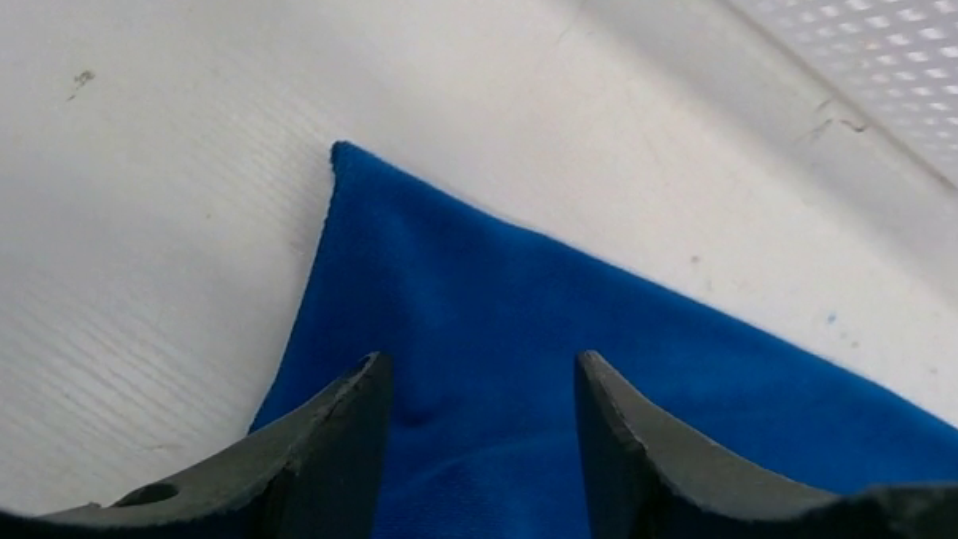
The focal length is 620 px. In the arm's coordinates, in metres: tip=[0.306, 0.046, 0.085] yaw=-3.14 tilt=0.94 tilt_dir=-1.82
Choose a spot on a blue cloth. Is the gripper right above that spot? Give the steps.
Blue cloth: pixel (482, 307)
Spot straight below the gripper: (427, 340)
Error right in the image: about 0.019 m
Error up in the image: about 0.011 m
Image right, in the arm's axes = (cos(yaw), sin(yaw)) = (cos(-3.14), sin(-3.14)) = (-1.000, -0.002)
Image up, in the arm's axes = (-sin(yaw), cos(yaw)) = (0.002, -1.000)
Move = error right * image right + error up * image up = 0.019 * (-1.000, -0.002) + 0.011 * (0.002, -1.000) = (-0.019, -0.011) m
Goal = tip + move = (0.306, 0.046) + (-0.019, -0.011) = (0.287, 0.035) m
Distance to move = sqrt((-0.019)^2 + (-0.011)^2) = 0.022 m
Lined up (within 0.02 m)? 0.022 >= 0.02, so no
